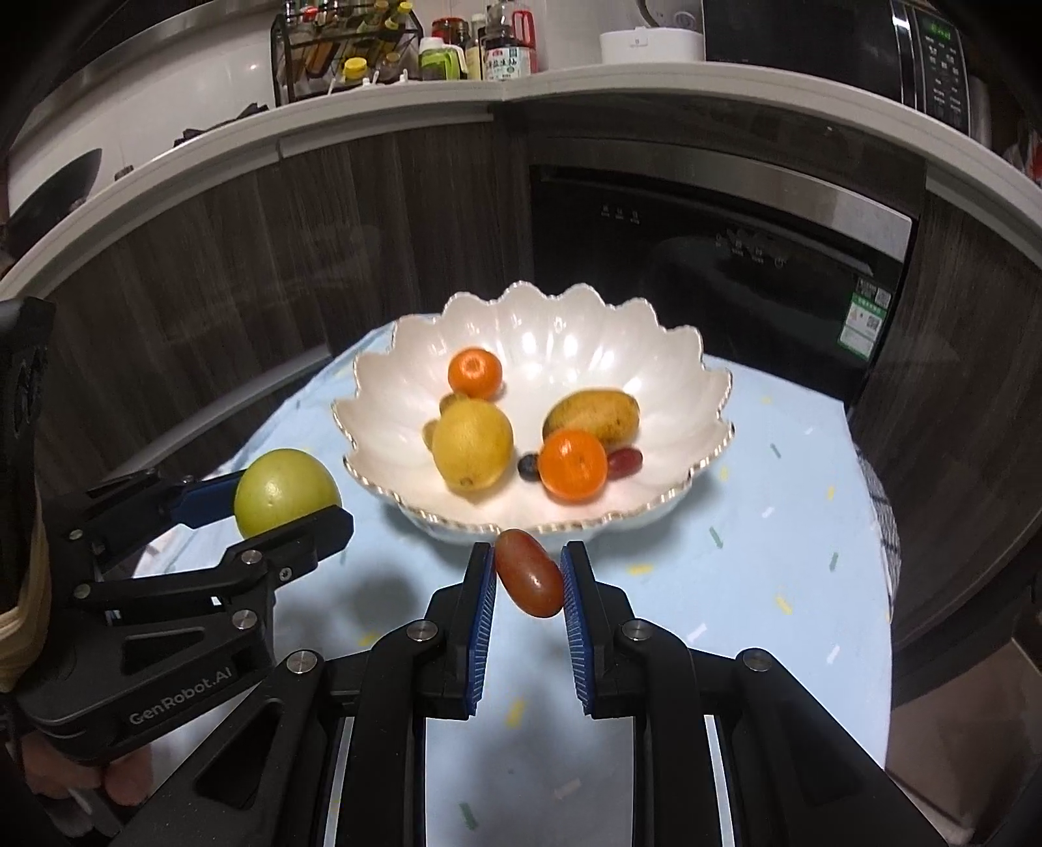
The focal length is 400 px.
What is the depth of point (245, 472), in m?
0.134
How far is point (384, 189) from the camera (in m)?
0.489
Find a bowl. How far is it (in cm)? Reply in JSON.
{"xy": [704, 390], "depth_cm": 27.5}
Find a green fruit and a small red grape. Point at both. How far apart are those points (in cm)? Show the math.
Green fruit: at (286, 491), depth ≈ 12.8 cm
Small red grape: at (529, 581), depth ≈ 11.0 cm
Offset across the image ≈ 9.2 cm
Depth offset = 12.8 − 11.0 = 1.8 cm
Total distance = √(offset across the image² + depth offset²) = √(9.2² + 1.8²) = 9.4 cm
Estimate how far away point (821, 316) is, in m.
0.349
